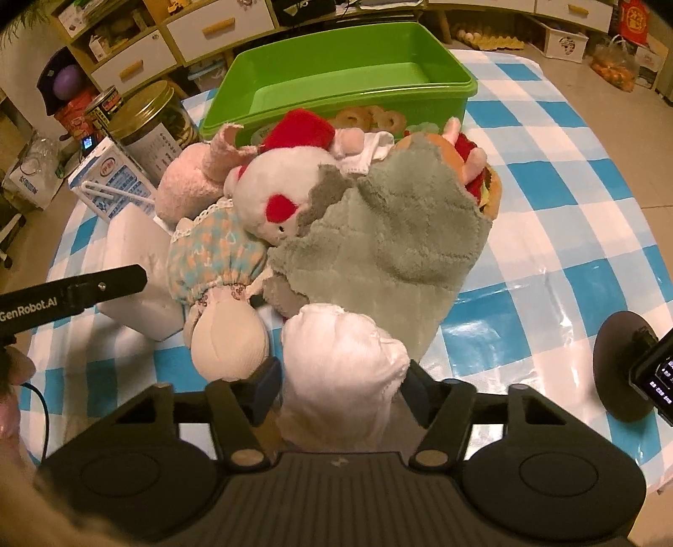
Along the camera's viewing axis, the spot at 488,225 is 6 inches out.
The estimated depth of the spot at 313,139 from the camera is 7 inches.
The distance from the camera to the spot at 562,78 comes out to 30 inches.
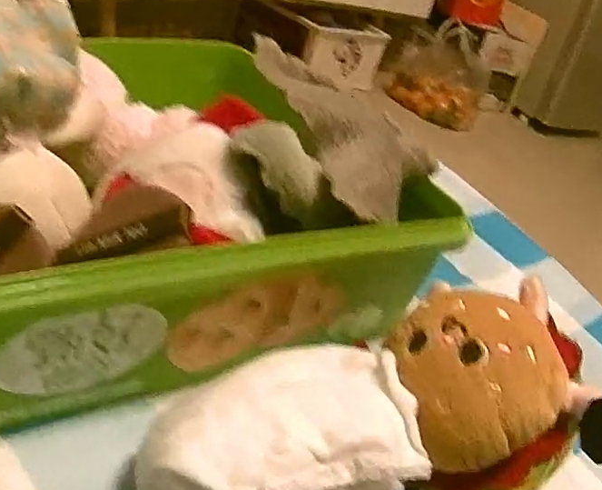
Along the camera's viewing axis, the spot at 55,225 is 9 inches out.
The estimated depth of the spot at 56,203 from the camera is 10 inches.
The distance from the camera to the spot at 312,206 comes out to 10 inches.
